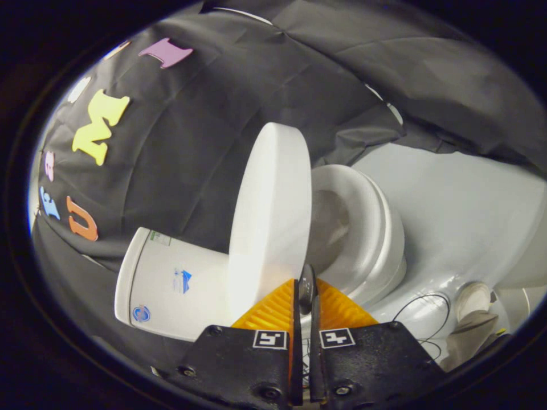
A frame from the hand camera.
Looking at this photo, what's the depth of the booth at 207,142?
around 758 mm
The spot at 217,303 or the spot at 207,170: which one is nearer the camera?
the spot at 217,303
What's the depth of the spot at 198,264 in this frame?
around 504 mm
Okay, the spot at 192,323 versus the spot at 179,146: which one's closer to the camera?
the spot at 192,323
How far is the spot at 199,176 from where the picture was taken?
around 857 mm
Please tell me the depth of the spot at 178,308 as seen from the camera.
around 349 mm
